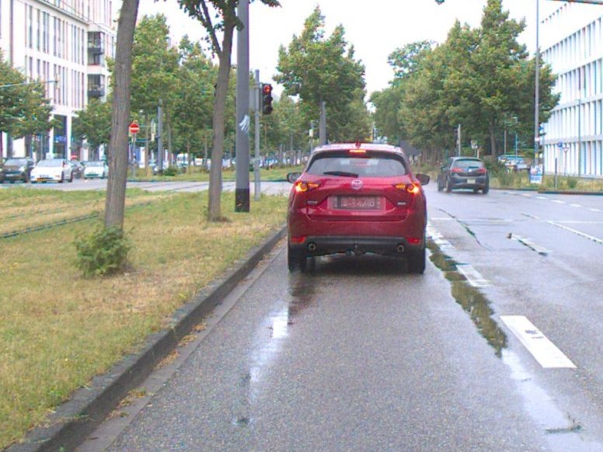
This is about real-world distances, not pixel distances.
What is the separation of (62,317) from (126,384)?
2.69 m

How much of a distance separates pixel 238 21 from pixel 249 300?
11.6m

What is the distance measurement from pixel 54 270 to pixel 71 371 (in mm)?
7645

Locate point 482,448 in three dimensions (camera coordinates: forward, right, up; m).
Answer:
(6.56, 0.95, -1.11)

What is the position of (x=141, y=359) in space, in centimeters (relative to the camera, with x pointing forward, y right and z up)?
(854, -106, -85)

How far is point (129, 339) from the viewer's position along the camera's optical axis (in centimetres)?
918

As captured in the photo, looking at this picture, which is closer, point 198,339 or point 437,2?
point 198,339

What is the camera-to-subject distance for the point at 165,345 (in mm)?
9446

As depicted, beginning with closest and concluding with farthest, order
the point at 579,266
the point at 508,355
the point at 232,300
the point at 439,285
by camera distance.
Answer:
1. the point at 508,355
2. the point at 232,300
3. the point at 439,285
4. the point at 579,266

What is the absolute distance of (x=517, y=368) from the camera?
29.5 ft

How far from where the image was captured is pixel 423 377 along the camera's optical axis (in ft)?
28.6

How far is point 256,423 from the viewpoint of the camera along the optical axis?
7.20m

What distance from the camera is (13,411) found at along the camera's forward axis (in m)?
6.69

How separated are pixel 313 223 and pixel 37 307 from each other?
530 centimetres

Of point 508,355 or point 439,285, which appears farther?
point 439,285

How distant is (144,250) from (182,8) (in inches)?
313

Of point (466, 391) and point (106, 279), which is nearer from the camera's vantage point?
point (466, 391)

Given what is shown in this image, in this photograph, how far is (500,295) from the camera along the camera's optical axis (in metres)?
14.0

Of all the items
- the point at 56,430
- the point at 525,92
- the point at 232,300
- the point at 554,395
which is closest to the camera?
the point at 56,430

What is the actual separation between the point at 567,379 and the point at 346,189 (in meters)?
7.47

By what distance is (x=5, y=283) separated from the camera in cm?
1404

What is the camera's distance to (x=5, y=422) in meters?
6.45

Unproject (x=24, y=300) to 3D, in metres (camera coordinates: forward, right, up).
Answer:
(12.06, -2.59, -0.66)
